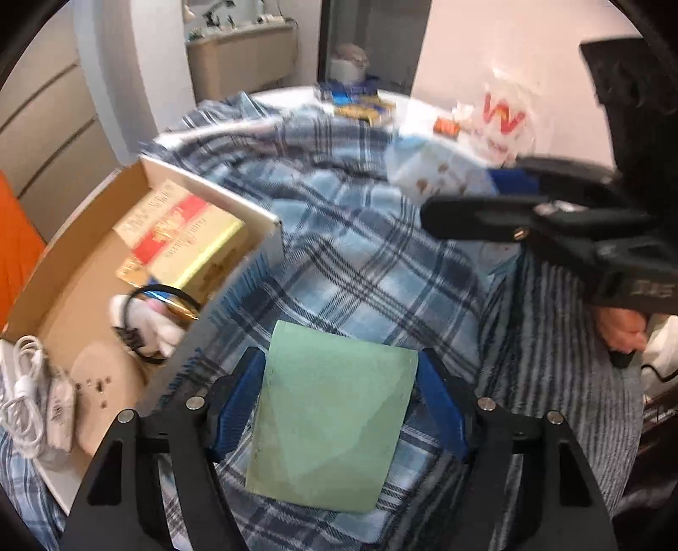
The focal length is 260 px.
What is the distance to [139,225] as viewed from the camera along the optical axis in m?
0.131

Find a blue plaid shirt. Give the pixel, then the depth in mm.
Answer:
(360, 263), 177 mm

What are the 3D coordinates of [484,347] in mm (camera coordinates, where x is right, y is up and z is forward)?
(87, -39, 135)

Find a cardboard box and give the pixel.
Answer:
[85,276]

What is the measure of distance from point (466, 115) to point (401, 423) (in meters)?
0.422

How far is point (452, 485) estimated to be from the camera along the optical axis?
0.317 feet

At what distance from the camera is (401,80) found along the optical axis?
2.308 meters

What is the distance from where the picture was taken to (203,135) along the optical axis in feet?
0.747

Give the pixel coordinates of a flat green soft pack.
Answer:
[331, 424]

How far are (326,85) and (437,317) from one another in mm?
396

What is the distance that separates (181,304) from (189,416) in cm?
7.9

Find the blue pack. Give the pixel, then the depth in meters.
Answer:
[437, 174], 0.089 meters

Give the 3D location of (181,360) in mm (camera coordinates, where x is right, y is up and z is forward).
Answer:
(-79, -39, 110)

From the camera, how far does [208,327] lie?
4.83 inches

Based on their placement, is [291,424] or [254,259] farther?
[254,259]

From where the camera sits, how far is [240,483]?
0.103 metres

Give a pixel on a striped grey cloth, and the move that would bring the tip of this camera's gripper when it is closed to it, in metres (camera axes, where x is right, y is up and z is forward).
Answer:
(551, 360), offset (0.123, -0.010, -0.024)

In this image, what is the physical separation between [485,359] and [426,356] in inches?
1.97

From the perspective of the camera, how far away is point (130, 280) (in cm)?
13.8

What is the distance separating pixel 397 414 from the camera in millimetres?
117

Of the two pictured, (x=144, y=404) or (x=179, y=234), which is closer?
(x=144, y=404)

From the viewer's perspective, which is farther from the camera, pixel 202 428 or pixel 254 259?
pixel 254 259
